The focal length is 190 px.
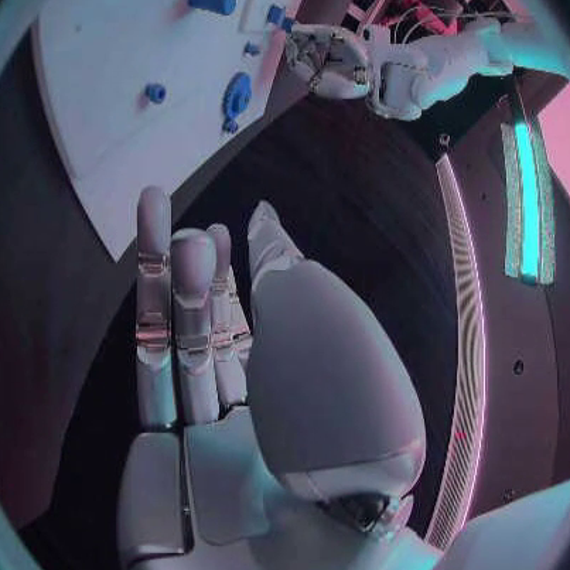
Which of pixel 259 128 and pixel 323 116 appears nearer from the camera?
pixel 259 128

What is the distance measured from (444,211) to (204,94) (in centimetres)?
254.4

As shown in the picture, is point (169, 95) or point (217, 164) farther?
point (217, 164)

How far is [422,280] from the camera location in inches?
42.37

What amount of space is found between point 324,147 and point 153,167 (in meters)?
1.171

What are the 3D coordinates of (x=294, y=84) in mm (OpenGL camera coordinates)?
(33, 482, -454)

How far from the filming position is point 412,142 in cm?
202.0

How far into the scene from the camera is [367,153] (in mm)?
1298

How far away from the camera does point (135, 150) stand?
131 millimetres

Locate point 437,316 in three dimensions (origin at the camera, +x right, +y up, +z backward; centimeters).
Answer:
(103.8, -16.2, -105.3)

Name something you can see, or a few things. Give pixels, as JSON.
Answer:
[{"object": "empty palm", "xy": [228, 477]}]

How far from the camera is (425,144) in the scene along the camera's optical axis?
228.6 centimetres

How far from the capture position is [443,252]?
53.44 inches

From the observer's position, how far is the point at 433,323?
39.86 inches

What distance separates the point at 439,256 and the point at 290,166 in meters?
1.344

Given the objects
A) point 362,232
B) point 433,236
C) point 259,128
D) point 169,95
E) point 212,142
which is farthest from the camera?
point 433,236

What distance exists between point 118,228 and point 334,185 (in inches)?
40.85

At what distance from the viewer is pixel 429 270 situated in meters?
1.155
